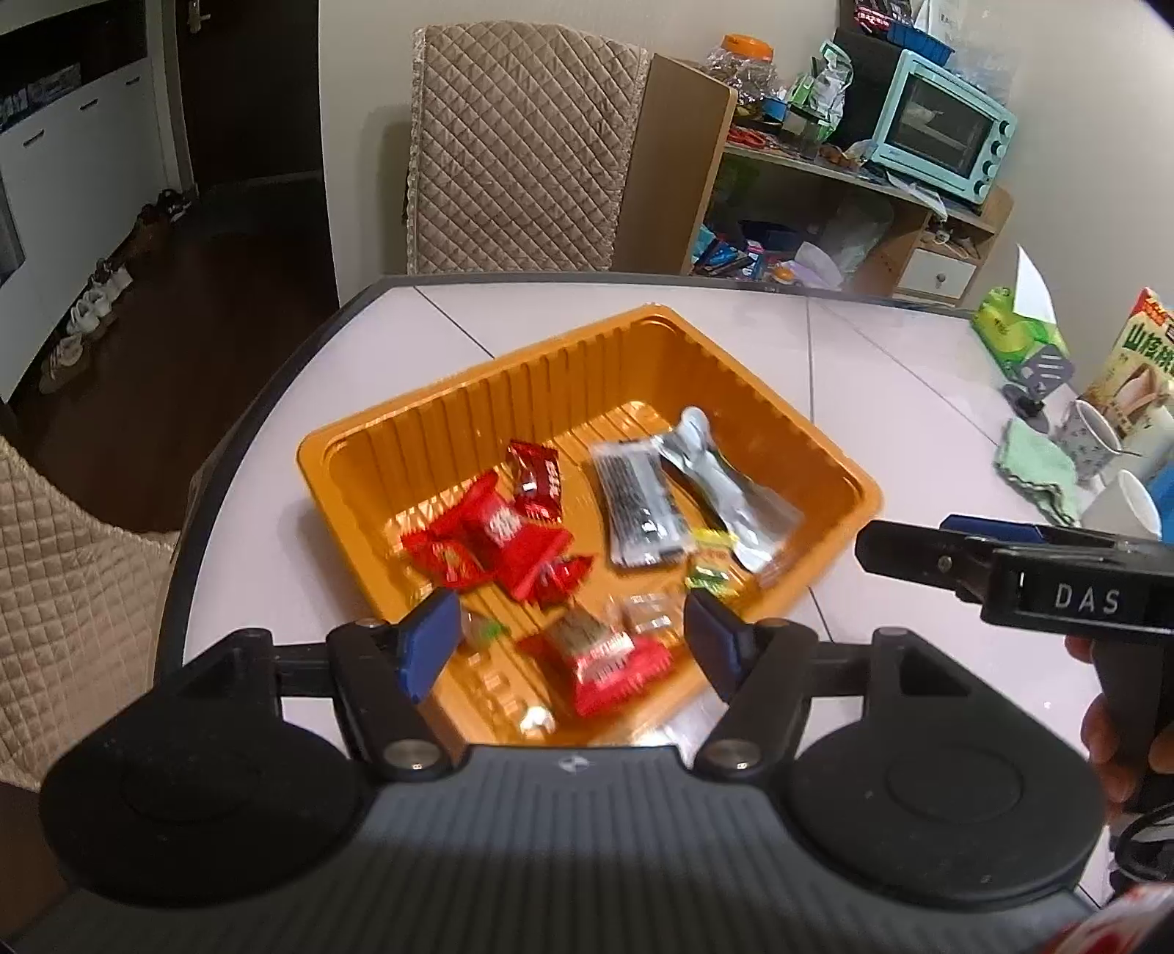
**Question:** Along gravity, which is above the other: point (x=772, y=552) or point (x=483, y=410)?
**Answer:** It's point (x=483, y=410).

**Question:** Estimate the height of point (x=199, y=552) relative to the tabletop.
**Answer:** It's 0.0 centimeters up.

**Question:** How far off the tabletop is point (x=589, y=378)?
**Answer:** It's 3.8 centimeters up.

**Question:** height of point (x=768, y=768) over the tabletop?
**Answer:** It's 21.6 centimeters up.

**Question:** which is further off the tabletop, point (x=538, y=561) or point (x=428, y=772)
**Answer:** It's point (x=428, y=772).

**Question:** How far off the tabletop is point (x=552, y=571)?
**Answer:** Its height is 2.6 centimeters.

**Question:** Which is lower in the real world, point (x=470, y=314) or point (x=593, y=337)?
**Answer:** It's point (x=470, y=314).

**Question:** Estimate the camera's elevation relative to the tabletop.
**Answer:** It's 28.0 centimeters up.

